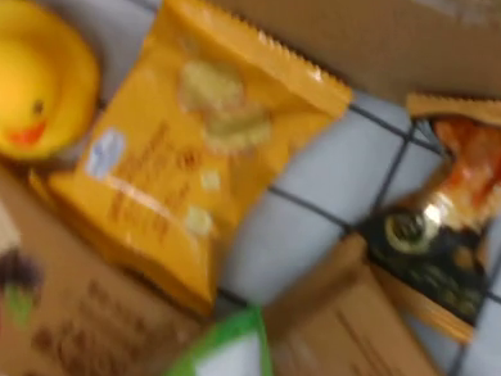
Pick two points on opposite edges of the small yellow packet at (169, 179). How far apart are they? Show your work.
True span ≈ 9.0 cm
Edges: (117, 263), (261, 33)
Span in the image = √((261 − 117)² + (263 − 33)²) = 271 px
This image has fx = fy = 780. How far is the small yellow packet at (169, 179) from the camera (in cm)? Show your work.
Depth = focal length × true span / span in the image = 780 × 9.0 / 271 = 25.9 cm
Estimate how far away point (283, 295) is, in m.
0.266
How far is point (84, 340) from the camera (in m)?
0.245
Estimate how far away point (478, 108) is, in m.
0.251
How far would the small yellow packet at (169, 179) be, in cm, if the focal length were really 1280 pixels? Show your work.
Depth = focal length × true span / span in the image = 1280 × 9.0 / 271 = 42.5 cm
